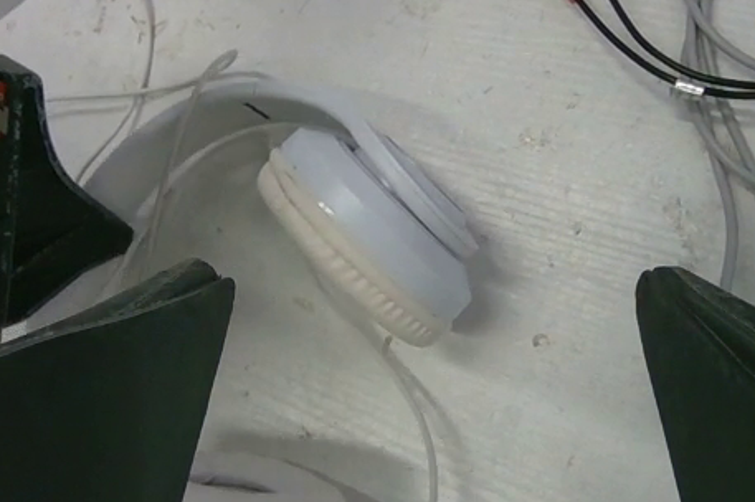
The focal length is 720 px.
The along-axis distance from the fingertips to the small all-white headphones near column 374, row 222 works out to 6.2 cm.
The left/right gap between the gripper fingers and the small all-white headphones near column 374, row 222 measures 2.0 cm to the left.
